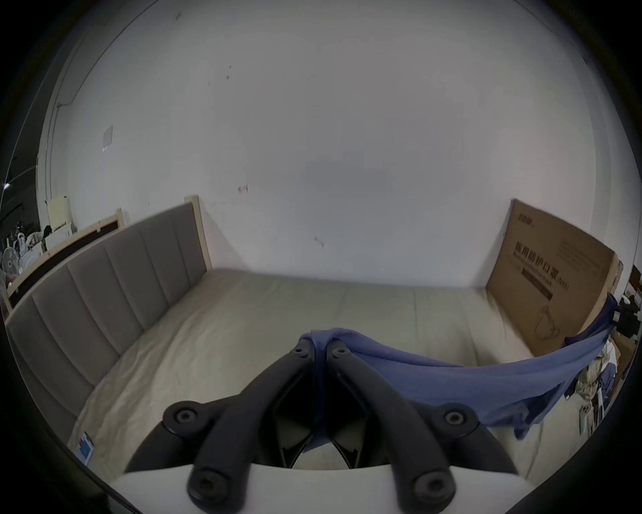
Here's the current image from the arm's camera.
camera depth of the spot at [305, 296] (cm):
73.3
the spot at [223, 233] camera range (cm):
84.4
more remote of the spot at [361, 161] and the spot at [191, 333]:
spot at [361, 161]
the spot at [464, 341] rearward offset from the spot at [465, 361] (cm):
7.2
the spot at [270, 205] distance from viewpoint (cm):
75.7
